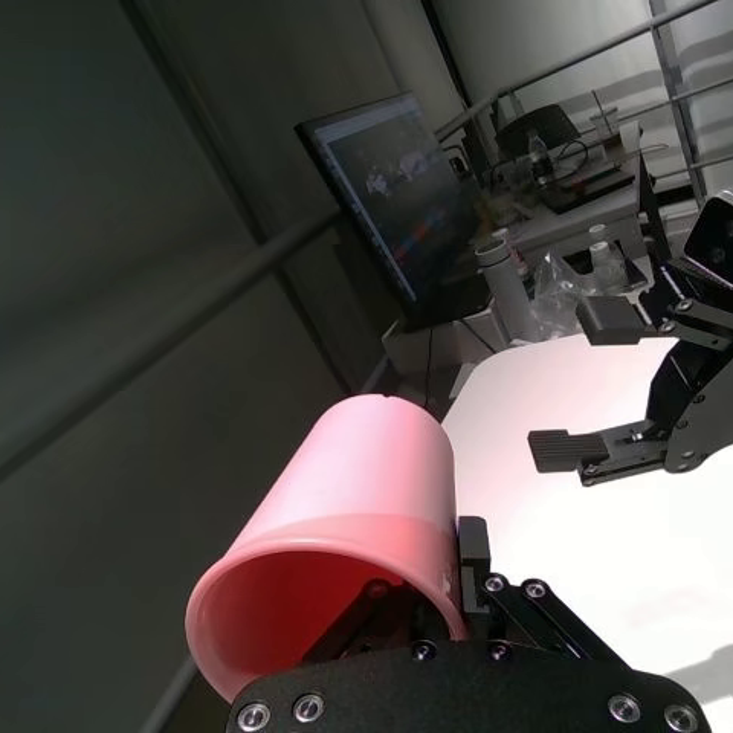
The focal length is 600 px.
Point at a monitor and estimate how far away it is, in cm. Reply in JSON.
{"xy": [379, 156], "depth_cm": 114.2}
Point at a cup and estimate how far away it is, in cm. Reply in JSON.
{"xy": [358, 510], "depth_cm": 13.8}
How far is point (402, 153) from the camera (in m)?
1.255
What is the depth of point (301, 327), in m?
1.429
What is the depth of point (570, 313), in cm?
113.5
